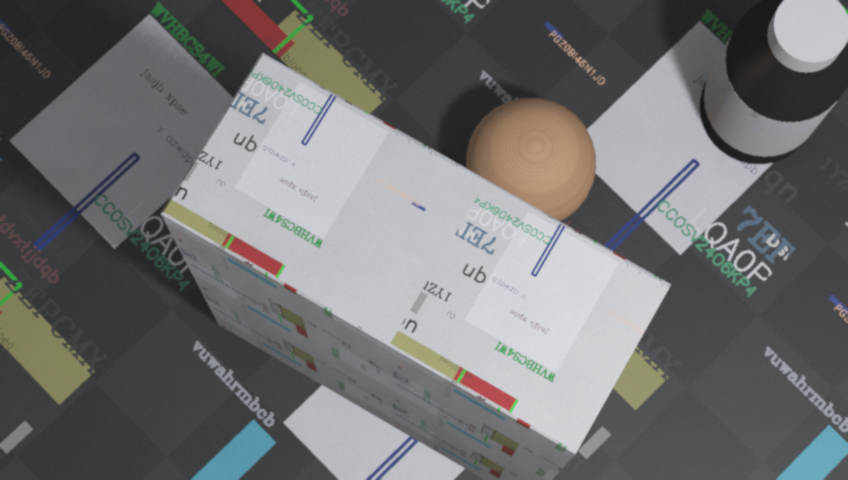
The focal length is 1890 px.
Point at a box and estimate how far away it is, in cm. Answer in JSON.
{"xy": [406, 279], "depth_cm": 62.2}
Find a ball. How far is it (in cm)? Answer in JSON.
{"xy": [535, 154], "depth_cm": 79.7}
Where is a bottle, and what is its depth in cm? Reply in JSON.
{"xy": [776, 79], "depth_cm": 76.6}
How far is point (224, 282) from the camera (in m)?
0.696
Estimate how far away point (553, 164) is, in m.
0.798
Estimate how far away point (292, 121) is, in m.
0.633
